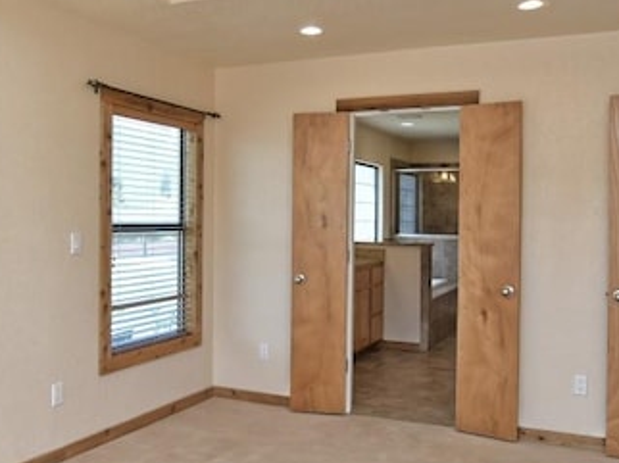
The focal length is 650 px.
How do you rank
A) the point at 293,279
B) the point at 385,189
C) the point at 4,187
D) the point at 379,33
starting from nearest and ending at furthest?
1. the point at 4,187
2. the point at 379,33
3. the point at 293,279
4. the point at 385,189

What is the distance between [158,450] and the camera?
12.2ft

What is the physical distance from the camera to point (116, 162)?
13.0 ft

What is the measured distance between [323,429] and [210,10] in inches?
103

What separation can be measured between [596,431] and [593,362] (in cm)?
40

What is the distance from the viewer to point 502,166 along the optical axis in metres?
3.95

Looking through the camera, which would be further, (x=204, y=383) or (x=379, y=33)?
(x=204, y=383)

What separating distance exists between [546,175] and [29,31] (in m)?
3.04

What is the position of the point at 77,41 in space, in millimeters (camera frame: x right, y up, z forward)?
(-1301, 1071, 3628)

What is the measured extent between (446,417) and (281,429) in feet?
3.65

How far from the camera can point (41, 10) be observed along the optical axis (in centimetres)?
339

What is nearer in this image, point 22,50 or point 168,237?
point 22,50

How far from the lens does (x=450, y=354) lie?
631cm

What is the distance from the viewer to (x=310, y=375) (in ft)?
14.8

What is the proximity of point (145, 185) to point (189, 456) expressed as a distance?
1717 mm

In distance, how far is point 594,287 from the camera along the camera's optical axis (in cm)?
387

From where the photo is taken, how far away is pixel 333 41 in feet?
13.4

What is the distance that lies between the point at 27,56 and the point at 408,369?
3906 millimetres

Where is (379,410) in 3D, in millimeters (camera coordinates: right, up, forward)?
(486, -1236, 4541)

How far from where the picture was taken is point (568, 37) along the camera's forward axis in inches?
153

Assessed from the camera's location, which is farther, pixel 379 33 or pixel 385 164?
pixel 385 164

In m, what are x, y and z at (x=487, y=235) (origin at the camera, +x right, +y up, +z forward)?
(1.09, -0.02, 4.00)

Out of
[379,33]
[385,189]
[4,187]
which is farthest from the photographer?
[385,189]
